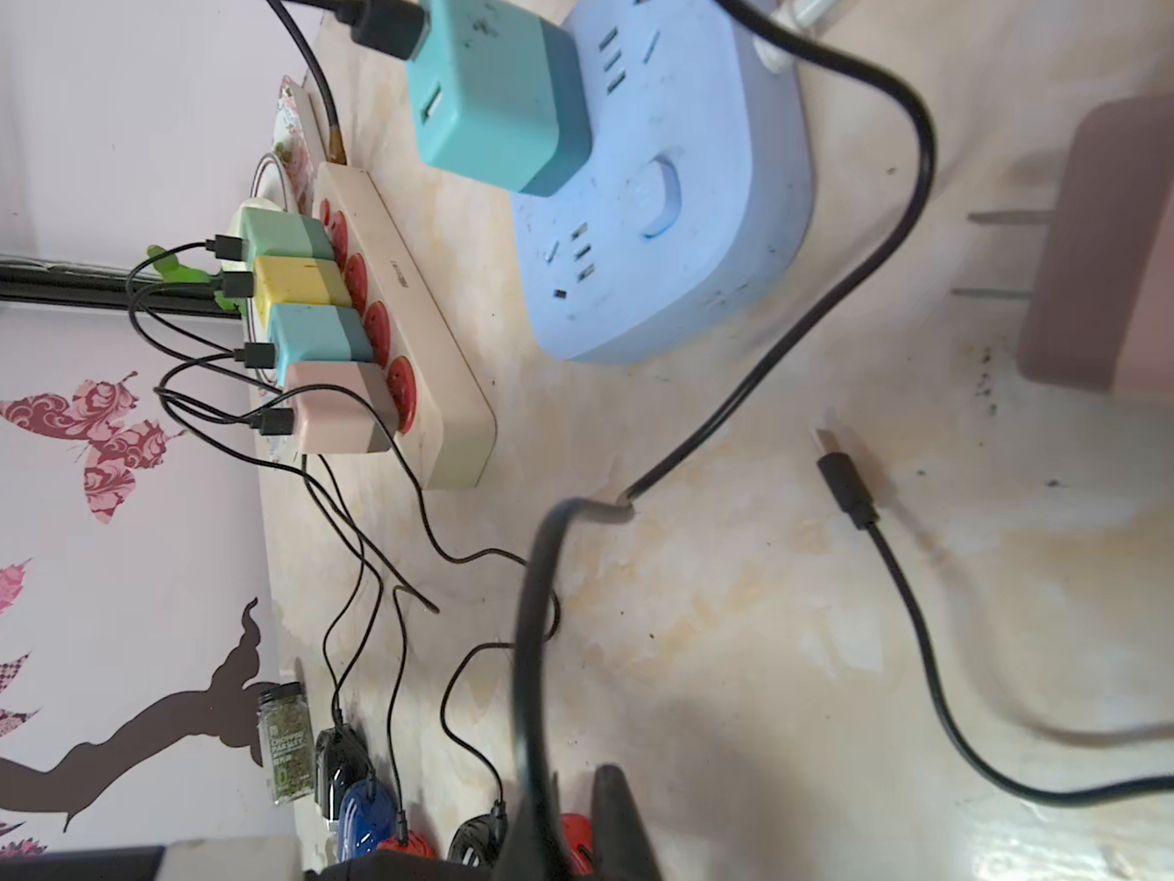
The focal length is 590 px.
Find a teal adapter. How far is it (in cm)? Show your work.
Pixel: (503, 131)
Endpoints: (408, 61), (588, 118)
Size in pixels = √((588 − 408)² + (118 − 61)²) = 189 px
True size ≈ 5.2 cm
Depth = focal length × true size ÷ size in pixels = 590 × 5.2 ÷ 189 = 16.2 cm
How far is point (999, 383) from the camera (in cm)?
12.6
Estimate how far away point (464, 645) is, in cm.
33.1
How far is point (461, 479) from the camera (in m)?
0.300
